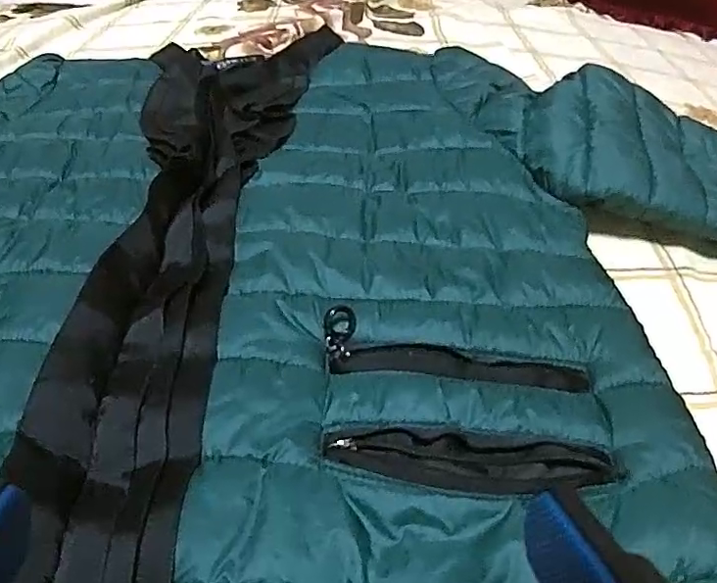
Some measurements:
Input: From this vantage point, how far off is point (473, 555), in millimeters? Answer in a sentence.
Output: I'd estimate 180mm.
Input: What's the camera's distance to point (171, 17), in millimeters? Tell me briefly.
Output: Approximately 696mm.
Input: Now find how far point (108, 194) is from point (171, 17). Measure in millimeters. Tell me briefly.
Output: Just about 484mm.
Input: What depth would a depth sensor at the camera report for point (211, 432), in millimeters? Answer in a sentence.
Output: I'd say 207mm.
